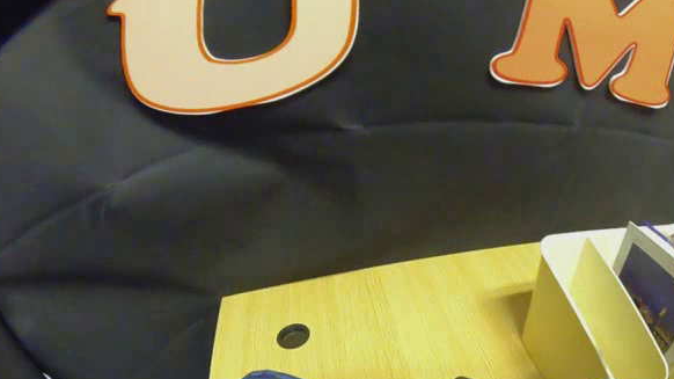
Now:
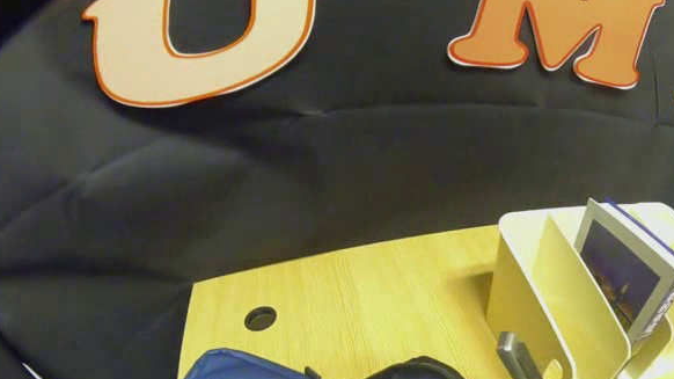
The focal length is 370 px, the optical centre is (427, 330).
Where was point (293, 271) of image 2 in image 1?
[326, 288]
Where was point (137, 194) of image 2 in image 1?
[167, 205]
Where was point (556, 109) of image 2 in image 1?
[591, 128]
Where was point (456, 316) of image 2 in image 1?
[493, 337]
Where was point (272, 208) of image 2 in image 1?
[308, 223]
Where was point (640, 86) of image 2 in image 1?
[671, 104]
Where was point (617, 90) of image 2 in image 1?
[650, 109]
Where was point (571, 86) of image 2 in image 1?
[606, 105]
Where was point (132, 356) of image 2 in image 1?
[157, 369]
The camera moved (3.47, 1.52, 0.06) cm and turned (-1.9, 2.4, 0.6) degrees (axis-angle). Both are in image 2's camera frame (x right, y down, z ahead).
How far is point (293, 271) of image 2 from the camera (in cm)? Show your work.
Same point in image 1: (326, 288)
Lens distortion: too large to triangulate
Estimated depth ≈ 65.9 cm
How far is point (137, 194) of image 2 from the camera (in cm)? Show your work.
Same point in image 1: (167, 205)
Lens distortion: too large to triangulate
Estimated depth ≈ 39.0 cm
